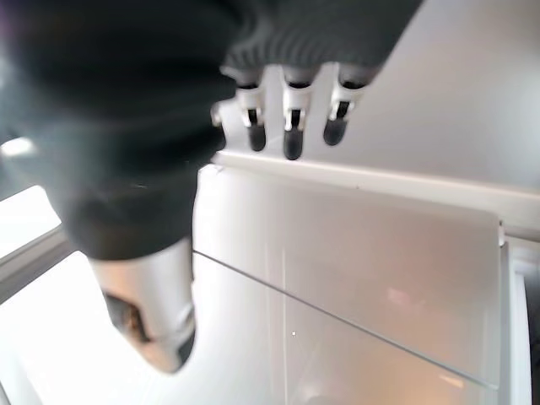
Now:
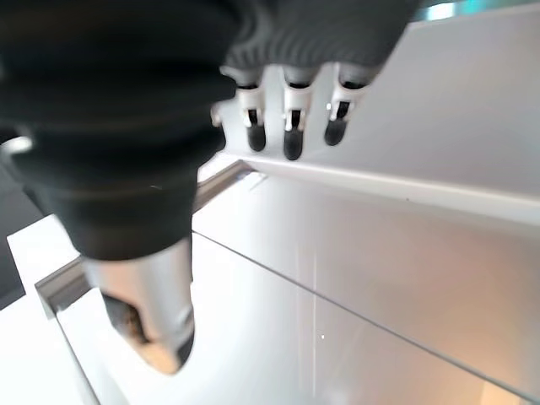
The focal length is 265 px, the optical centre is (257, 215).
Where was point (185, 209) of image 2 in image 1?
on the gripper
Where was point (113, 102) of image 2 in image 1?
on the gripper
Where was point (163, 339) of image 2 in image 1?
on the gripper
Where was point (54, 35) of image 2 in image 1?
on the gripper
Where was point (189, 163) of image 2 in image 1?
on the gripper
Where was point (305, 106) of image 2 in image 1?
on the gripper
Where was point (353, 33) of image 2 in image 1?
on the gripper
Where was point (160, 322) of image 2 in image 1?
on the gripper
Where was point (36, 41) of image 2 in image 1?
on the gripper
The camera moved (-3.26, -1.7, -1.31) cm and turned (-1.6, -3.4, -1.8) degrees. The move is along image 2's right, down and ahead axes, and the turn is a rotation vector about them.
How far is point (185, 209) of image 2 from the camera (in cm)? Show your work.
Same point in image 1: it moves with the camera, so can't triangulate
Depth by eye ≈ 6.9 cm
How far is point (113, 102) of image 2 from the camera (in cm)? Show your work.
Same point in image 1: it moves with the camera, so can't triangulate
Depth by eye ≈ 4.8 cm
